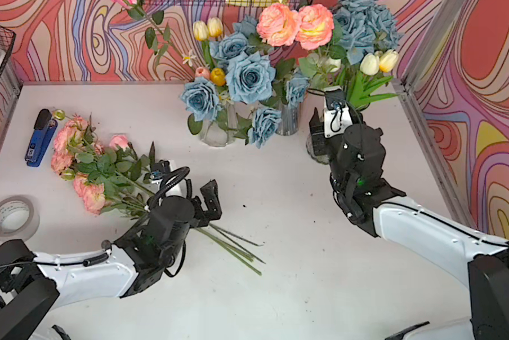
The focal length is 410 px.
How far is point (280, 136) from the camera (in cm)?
111.3
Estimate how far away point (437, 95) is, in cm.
114.5
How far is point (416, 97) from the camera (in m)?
1.260
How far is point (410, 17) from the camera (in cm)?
110.8
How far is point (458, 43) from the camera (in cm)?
105.5
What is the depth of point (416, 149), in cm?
109.0
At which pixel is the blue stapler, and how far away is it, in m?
(45, 126), 1.082 m
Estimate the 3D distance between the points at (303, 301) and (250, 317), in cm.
11.4
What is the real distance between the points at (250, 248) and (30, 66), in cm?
81.2
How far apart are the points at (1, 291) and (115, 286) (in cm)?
15.6
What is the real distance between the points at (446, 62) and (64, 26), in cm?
103.0
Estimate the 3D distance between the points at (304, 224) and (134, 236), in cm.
43.1
